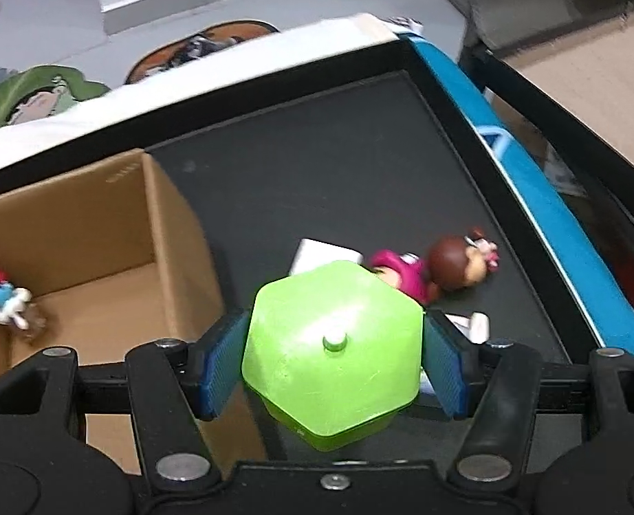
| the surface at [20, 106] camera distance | 1125 mm |
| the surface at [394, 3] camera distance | 1254 mm |
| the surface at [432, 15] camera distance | 1226 mm |
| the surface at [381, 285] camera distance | 145 mm |
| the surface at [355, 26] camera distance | 439 mm |
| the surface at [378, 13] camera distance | 1236 mm |
